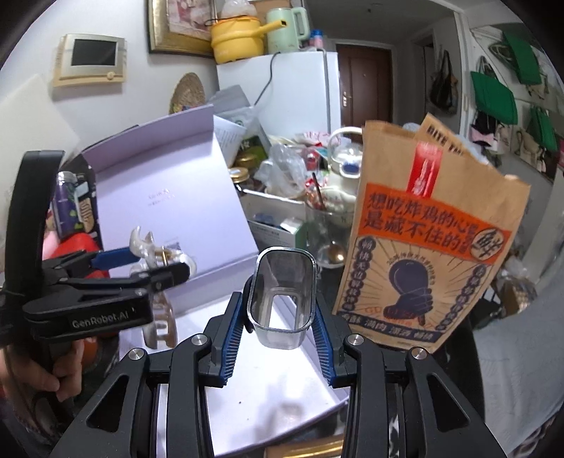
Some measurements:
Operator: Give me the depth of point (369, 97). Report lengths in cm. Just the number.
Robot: 273.9
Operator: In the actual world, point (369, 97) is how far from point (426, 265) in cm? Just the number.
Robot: 375.7
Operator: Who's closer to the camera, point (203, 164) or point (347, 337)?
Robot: point (347, 337)
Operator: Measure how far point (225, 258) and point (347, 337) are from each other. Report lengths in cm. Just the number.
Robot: 23.9
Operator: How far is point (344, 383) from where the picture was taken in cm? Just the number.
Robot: 6.2
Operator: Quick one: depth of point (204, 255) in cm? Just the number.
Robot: 28.6
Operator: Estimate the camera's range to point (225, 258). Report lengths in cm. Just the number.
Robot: 29.3
